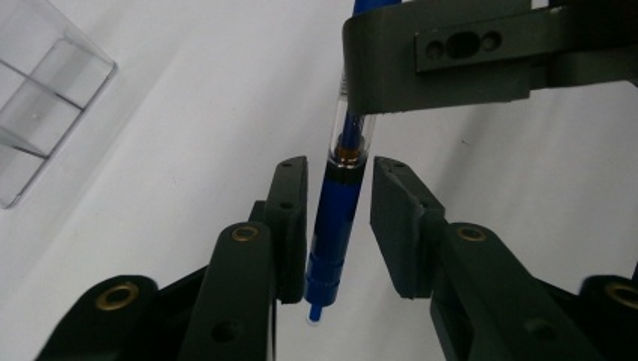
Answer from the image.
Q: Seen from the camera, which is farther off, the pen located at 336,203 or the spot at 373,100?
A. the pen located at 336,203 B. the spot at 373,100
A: A
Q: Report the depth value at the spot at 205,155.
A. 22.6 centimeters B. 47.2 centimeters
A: A
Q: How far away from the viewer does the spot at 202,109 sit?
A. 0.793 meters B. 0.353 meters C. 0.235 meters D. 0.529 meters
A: C
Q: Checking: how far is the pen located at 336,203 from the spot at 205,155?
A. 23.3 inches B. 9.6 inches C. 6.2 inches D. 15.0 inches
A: C
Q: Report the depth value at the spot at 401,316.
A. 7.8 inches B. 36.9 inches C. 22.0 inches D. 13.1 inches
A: A
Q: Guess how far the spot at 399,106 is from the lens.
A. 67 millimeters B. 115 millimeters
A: A
